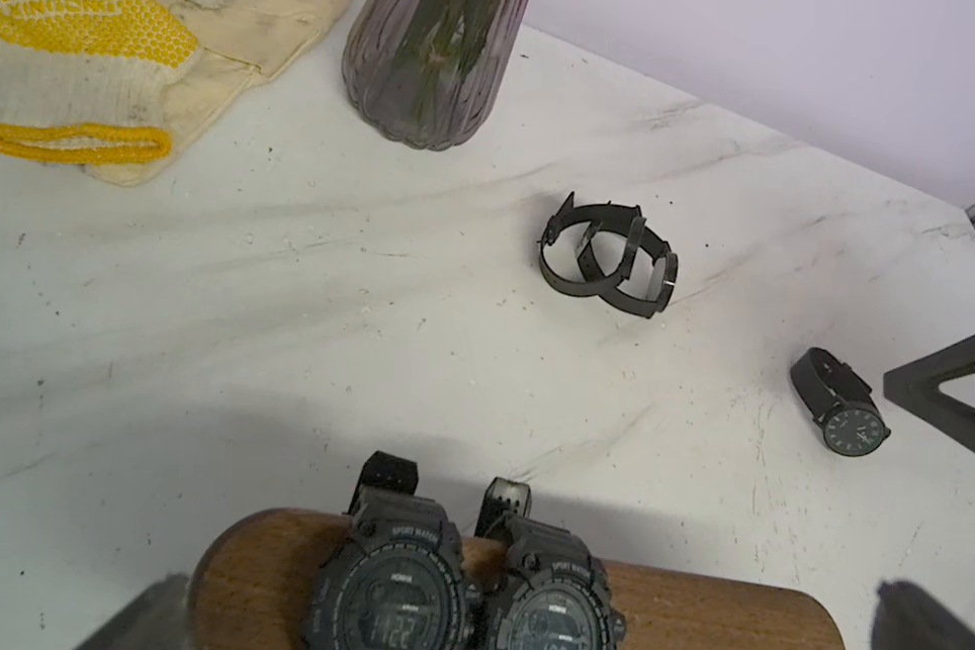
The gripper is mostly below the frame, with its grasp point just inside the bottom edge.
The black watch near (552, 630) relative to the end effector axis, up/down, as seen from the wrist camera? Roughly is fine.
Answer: 118 mm down
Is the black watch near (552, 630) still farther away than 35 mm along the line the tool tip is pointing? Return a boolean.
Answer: true
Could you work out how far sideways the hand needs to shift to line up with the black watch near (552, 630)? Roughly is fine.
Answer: 4 mm to the right
